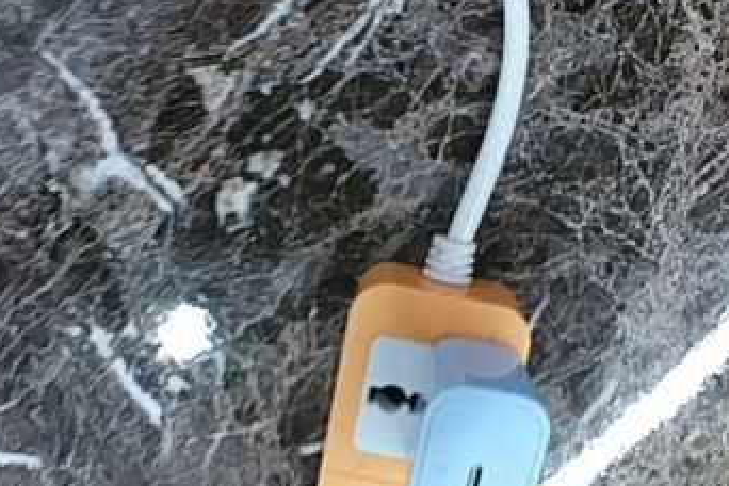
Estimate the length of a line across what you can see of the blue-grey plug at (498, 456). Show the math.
Actual size ≈ 2.7 cm
Edges: (418, 442), (542, 465)
Apparent size = √((542 − 418)² + (465 − 442)²) = 126 px
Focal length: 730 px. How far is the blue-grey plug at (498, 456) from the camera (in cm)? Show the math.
Distance from the camera = focal length × actual size ÷ apparent size = 730 × 2.7 ÷ 126 = 15.6 cm
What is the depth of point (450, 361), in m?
0.172
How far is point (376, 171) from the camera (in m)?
0.215
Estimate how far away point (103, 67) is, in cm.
21.3
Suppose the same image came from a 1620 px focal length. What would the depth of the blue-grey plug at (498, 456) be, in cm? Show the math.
Distance from the camera = focal length × actual size ÷ apparent size = 1620 × 2.7 ÷ 126 = 34.7 cm
